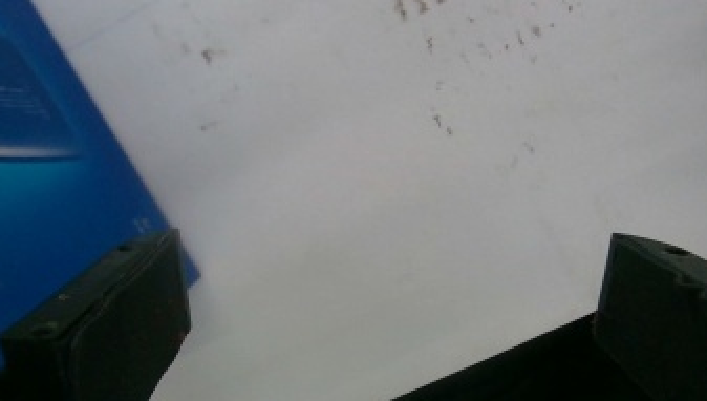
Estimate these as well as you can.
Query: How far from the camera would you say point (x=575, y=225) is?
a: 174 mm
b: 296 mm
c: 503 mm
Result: b
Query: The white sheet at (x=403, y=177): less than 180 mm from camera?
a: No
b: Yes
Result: a
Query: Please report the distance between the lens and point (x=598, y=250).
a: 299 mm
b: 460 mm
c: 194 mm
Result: a
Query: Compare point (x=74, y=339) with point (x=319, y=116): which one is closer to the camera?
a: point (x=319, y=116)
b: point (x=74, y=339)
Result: b
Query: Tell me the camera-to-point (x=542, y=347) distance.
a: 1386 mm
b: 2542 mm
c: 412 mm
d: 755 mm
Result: c
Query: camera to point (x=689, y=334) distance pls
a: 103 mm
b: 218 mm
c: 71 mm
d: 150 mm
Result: c
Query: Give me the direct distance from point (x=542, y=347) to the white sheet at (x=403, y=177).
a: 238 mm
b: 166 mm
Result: a
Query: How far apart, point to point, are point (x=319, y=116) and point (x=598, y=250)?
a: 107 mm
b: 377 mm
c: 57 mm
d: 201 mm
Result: d
